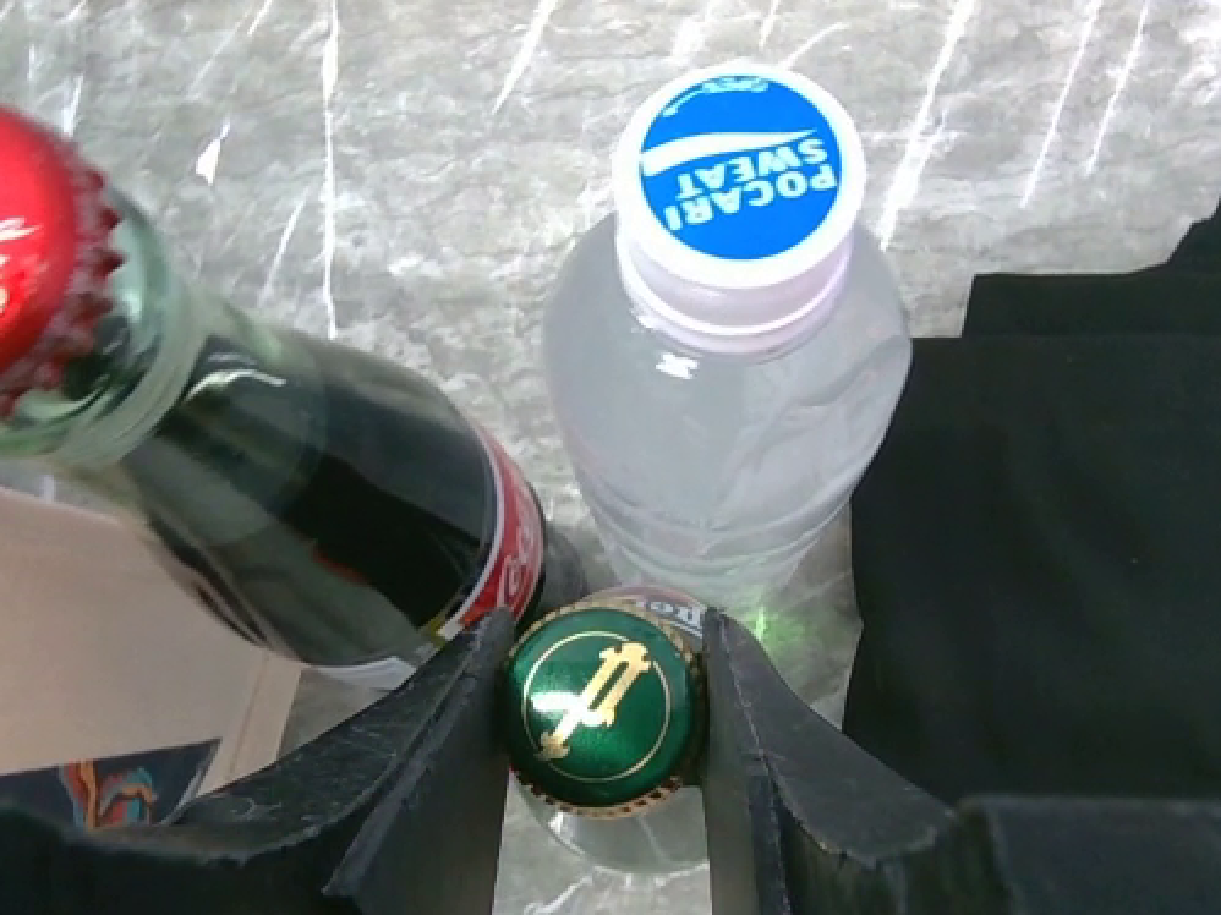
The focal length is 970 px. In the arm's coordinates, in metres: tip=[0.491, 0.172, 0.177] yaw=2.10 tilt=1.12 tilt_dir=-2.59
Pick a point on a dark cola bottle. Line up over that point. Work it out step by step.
Dark cola bottle: pixel (314, 485)
Spot straight below the gripper: (606, 638)
Offset right in the picture ≈ -0.034 m
Offset up in the picture ≈ 0.017 m
Picture right, in the arm's axes = (cos(yaw), sin(yaw)) = (cos(2.10), sin(2.10)) = (-0.505, 0.863)
Picture up, in the arm's axes = (-sin(yaw), cos(yaw)) = (-0.863, -0.505)
Move = offset right × picture right + offset up × picture up = -0.034 × (-0.505, 0.863) + 0.017 × (-0.863, -0.505) = (0.002, -0.038) m
Target = tip + move = (0.491, 0.172) + (0.002, -0.038) = (0.493, 0.134) m
Distance to move = √(0.002² + (-0.038)²) = 0.038 m
Already lined up (within 0.02 m)? 0.038 ≥ 0.02, so no
